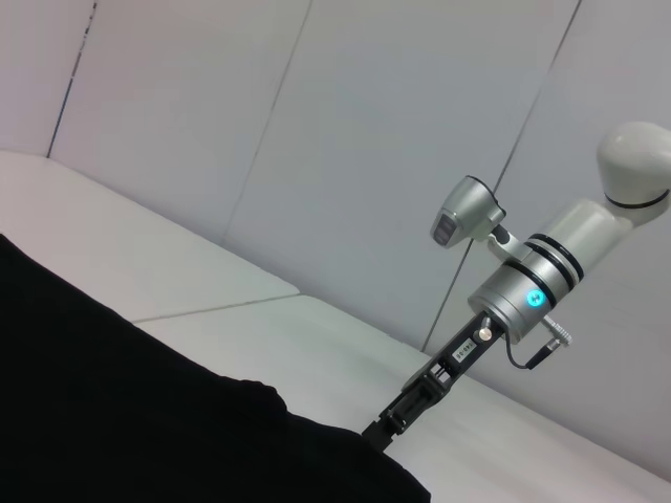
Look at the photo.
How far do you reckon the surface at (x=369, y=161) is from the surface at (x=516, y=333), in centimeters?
Just about 45.9 cm.

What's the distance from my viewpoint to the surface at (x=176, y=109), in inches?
Close to 40.6 in.

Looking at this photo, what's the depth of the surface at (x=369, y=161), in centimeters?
92.2 cm, roughly.

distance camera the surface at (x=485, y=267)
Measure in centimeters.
Depth: 86.4 cm.

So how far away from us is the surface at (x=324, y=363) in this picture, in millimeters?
709 mm or so.

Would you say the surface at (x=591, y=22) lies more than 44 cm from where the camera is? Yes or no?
Yes

